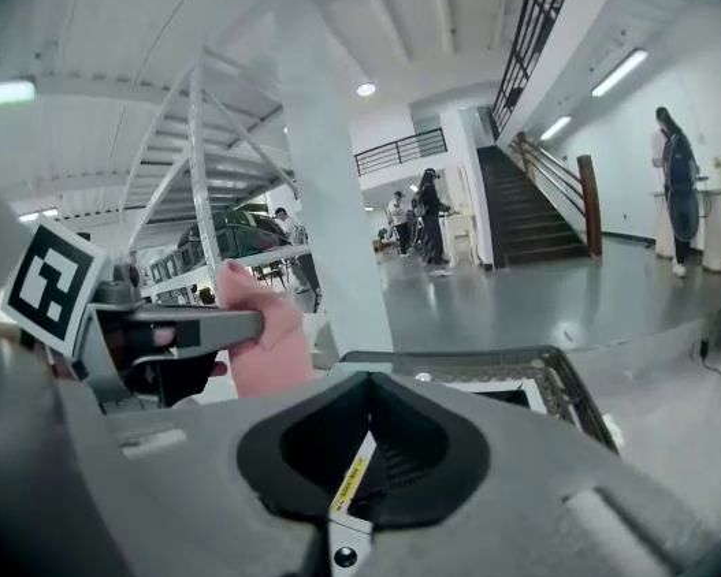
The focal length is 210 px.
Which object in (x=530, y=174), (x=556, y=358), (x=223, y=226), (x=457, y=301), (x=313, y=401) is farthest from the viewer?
(x=530, y=174)

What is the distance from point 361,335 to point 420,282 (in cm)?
198.3

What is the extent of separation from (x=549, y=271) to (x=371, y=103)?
6721 millimetres

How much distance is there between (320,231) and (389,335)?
70.1cm

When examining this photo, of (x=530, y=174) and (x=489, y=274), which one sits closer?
(x=489, y=274)

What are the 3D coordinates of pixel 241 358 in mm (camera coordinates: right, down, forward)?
(-105, 63, 166)

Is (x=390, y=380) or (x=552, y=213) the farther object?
(x=552, y=213)

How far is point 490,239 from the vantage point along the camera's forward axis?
2328mm

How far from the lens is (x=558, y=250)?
202.6 centimetres

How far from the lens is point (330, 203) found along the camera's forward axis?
870 mm

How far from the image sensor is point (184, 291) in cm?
209.5

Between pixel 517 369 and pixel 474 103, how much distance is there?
7.049 m

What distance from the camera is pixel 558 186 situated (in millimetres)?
2224

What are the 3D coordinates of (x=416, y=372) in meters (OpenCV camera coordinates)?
(0.149, 0.229, 0.528)

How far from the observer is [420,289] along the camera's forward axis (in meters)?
2.567

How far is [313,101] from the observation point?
2.399 feet

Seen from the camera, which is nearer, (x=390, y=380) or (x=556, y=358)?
(x=390, y=380)

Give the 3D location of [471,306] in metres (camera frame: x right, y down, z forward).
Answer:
(1.051, 0.190, 1.807)

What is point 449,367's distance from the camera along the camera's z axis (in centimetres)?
51.3

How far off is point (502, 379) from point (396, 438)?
19.16 inches

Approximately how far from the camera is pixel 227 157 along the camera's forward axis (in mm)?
654

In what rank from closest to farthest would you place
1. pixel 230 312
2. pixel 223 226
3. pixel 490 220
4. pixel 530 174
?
1. pixel 230 312
2. pixel 223 226
3. pixel 490 220
4. pixel 530 174

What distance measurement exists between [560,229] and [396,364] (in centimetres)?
344.0
